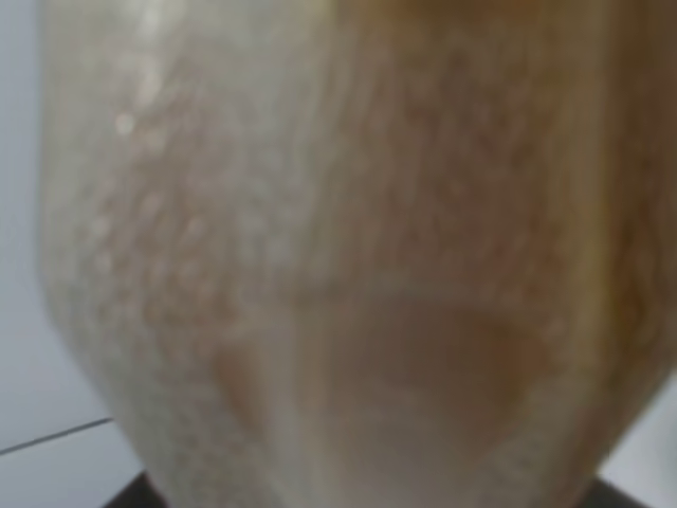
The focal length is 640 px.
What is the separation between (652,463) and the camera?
33.3 cm

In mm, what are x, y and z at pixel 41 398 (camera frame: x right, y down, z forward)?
(-228, 106, 489)

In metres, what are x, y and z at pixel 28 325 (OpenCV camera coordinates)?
(-0.230, 0.049, 0.470)

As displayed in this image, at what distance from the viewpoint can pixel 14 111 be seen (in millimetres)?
429

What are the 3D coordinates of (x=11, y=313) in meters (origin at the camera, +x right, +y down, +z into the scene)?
(-0.239, 0.040, 0.466)

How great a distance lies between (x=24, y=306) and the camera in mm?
467

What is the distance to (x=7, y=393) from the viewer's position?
481mm

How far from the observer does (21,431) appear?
0.494 meters

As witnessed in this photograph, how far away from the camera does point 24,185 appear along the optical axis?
0.447 metres

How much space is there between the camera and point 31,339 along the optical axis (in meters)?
0.476

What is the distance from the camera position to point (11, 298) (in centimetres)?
46.2

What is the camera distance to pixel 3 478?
498 millimetres
